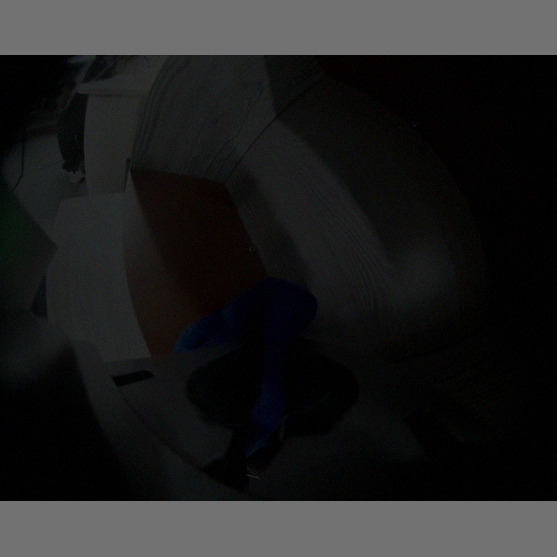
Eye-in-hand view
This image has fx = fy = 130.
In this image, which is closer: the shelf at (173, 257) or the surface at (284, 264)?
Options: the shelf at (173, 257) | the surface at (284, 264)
the shelf at (173, 257)
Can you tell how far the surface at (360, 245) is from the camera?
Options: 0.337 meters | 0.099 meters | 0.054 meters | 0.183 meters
0.099 meters
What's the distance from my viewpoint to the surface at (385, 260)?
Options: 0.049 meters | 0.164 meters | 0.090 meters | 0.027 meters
0.090 meters
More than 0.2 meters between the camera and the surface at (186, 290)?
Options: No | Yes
No
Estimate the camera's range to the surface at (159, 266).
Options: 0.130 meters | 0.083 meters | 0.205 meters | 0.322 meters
0.083 meters
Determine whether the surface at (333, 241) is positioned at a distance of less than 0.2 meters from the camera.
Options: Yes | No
Yes
